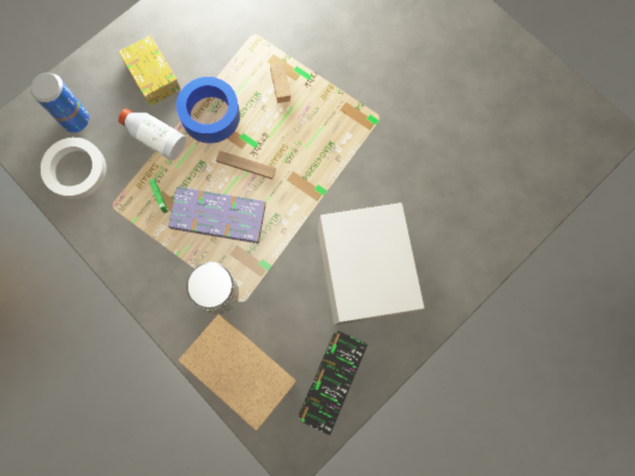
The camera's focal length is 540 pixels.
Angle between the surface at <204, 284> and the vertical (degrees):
90
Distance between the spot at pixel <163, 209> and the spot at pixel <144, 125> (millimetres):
153
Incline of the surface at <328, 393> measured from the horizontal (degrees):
0
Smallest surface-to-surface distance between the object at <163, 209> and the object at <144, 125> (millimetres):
47
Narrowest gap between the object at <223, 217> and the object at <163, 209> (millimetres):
10
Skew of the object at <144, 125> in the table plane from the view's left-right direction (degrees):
31
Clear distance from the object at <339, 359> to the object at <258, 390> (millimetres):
27
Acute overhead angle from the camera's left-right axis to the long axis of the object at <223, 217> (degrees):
9
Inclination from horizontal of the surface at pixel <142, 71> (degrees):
0
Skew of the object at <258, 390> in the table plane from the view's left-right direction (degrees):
39
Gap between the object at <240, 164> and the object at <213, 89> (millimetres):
20
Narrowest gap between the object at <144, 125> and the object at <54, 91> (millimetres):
63
